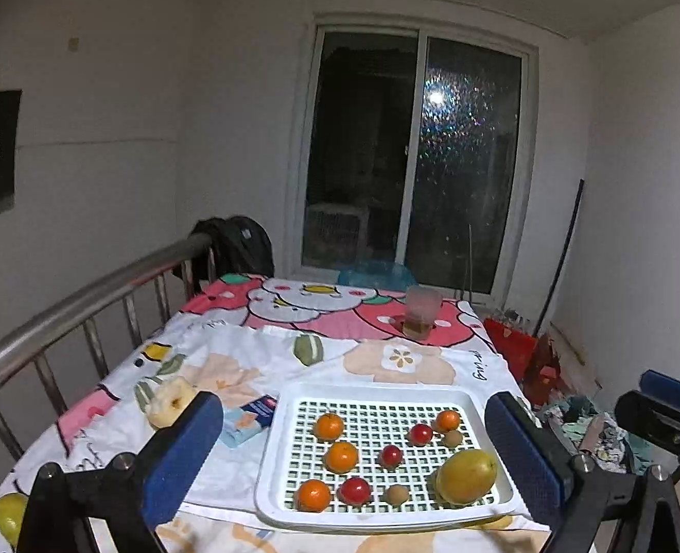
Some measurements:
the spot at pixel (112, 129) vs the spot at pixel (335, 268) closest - The spot at pixel (112, 129).
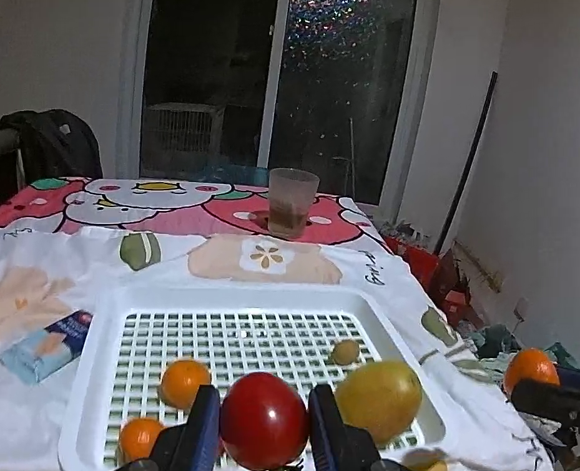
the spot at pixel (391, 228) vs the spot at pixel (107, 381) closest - The spot at pixel (107, 381).
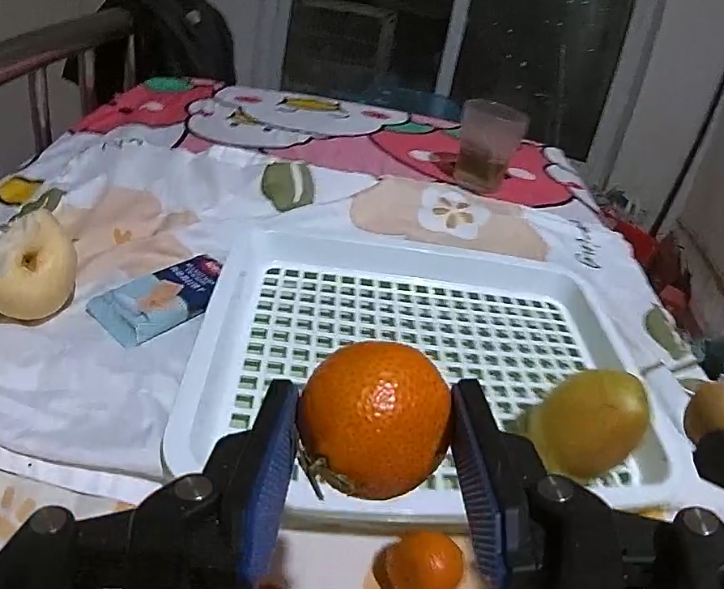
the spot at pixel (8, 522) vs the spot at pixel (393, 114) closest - The spot at pixel (8, 522).
